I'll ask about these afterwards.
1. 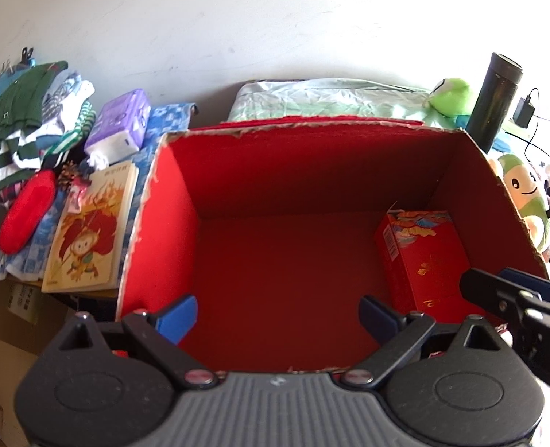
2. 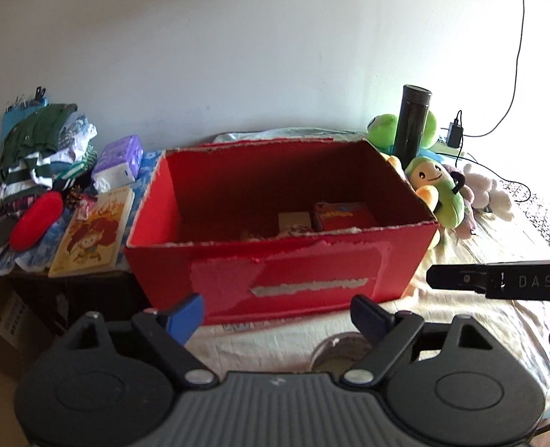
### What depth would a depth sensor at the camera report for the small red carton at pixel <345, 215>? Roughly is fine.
37 cm

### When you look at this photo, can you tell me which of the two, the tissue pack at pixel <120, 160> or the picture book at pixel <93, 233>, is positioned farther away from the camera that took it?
the tissue pack

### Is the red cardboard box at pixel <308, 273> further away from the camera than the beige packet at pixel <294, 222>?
no

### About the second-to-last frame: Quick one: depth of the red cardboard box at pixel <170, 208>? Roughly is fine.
22 cm

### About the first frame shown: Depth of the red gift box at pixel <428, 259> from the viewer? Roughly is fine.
23 cm

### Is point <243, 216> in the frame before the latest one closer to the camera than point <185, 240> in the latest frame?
yes

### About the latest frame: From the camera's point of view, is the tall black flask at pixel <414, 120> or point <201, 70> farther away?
point <201, 70>

